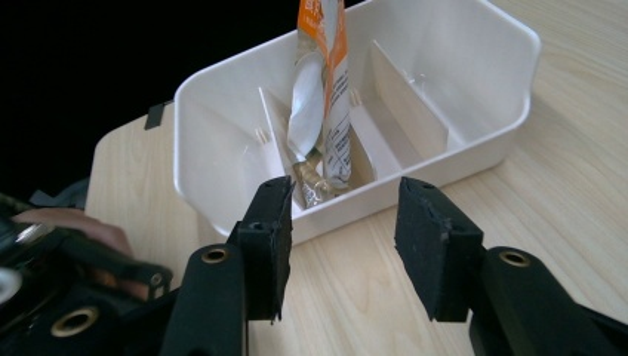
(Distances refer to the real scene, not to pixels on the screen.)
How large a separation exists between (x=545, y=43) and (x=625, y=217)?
189mm

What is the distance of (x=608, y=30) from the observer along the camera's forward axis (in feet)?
0.966

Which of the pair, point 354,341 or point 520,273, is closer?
point 520,273

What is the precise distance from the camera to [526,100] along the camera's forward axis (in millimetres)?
204

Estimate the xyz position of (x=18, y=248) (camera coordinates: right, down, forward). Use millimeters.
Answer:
(-139, 33, 151)

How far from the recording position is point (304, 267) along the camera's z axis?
0.241 meters

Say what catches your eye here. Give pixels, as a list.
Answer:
- upright packet [326,82]

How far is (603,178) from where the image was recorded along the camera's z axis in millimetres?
217

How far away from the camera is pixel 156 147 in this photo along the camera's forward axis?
1.259 ft

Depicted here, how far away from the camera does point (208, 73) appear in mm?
267

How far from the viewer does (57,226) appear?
0.546ft

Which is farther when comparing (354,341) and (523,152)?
(523,152)

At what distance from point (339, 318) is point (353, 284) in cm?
2.4

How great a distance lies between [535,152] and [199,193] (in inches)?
9.76

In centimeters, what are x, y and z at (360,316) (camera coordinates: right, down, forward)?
(3.1, 9.0, 20.9)

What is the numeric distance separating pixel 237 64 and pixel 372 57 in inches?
4.70

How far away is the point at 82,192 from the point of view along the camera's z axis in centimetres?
141.5

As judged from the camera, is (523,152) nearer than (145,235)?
Yes
